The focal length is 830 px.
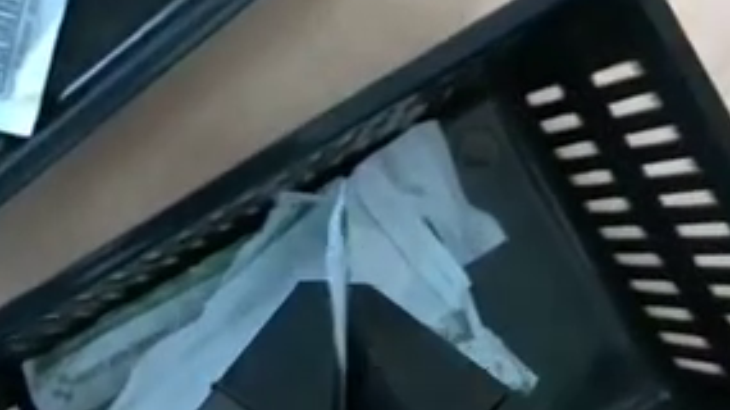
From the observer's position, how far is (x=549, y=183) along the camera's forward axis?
200 millimetres

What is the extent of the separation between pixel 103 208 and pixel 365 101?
0.248 feet

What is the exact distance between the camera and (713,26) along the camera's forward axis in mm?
210

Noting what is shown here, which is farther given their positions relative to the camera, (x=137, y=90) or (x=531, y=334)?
(x=531, y=334)

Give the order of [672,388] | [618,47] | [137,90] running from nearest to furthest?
[137,90], [618,47], [672,388]

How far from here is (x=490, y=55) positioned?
6.22 inches

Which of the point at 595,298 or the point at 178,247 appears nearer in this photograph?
the point at 178,247

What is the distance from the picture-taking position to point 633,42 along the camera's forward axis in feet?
0.51

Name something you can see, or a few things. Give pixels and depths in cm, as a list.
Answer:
- thin white packet (336,290): 10.2 cm

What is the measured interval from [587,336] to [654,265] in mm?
27

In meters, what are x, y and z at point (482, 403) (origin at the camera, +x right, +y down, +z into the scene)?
(0.010, 0.017, 0.074)

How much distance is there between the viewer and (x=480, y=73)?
174 mm

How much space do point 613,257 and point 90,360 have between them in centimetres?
12.1

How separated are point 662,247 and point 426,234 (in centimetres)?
4.9

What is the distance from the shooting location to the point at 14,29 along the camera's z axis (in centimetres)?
17.0

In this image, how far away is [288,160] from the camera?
13.7 cm

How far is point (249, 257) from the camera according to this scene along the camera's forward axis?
0.18m

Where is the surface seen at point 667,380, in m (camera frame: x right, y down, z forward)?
(0.070, 0.041, 0.205)
